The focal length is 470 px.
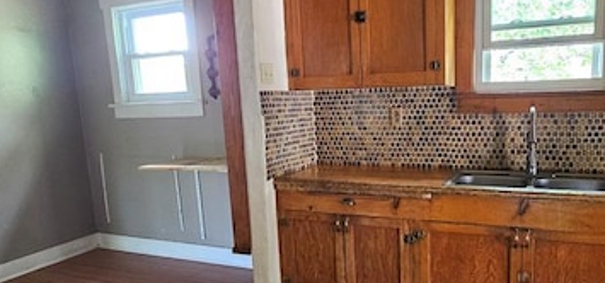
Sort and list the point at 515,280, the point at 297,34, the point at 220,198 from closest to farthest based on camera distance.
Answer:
the point at 515,280 → the point at 297,34 → the point at 220,198

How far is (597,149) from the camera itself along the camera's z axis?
91.9 inches

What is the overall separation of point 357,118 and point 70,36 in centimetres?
268

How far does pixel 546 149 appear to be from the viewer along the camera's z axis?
2.46 metres

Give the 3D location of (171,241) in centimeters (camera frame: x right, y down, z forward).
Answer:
(-106, 83, 397)

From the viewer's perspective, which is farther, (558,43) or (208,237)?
(208,237)

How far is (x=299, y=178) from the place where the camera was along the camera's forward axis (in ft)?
8.74

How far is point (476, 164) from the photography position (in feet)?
8.69

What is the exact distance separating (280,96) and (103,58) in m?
1.97

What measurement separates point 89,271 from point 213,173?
122 centimetres

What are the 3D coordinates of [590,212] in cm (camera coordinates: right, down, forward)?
(128, 31, 191)

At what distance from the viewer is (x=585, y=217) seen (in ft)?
6.33

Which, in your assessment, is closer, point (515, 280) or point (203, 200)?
point (515, 280)

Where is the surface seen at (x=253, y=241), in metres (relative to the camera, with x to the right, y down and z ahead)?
(-0.28, 0.59, 2.78)

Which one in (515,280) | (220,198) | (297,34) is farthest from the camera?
(220,198)

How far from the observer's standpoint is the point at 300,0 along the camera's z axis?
278 centimetres

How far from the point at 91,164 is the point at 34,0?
4.48ft

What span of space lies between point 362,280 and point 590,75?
166cm

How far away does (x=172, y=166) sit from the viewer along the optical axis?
345 cm

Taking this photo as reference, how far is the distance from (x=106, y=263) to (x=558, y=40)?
366 centimetres

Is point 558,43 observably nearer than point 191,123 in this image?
Yes

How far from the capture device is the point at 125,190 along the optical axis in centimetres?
417

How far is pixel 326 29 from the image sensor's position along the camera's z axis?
2728 millimetres
